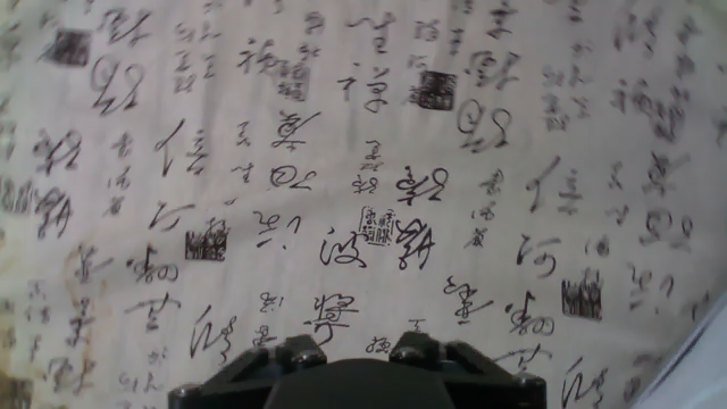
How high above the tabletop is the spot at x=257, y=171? about 0.000 m
